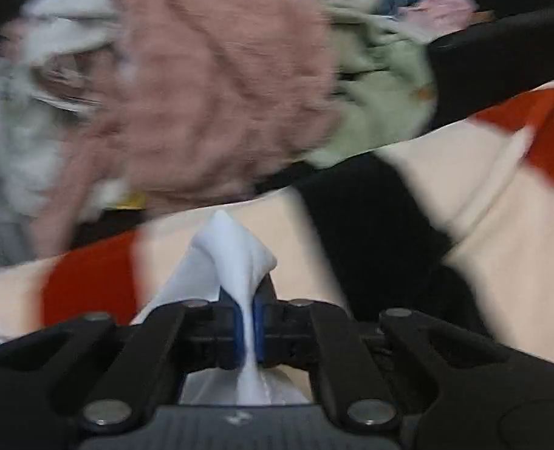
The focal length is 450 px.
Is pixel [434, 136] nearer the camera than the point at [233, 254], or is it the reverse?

the point at [233, 254]

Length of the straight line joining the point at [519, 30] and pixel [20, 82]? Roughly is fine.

approximately 1.09 m

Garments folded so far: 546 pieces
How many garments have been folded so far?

546 pieces

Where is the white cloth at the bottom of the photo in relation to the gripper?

The white cloth is pinched between the jaws of the black gripper.

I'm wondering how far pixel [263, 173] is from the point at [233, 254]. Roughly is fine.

approximately 0.74 m

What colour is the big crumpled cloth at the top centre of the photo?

dusty pink

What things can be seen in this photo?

a black gripper, a white cloth, striped fabric, a heap of crumpled cloths

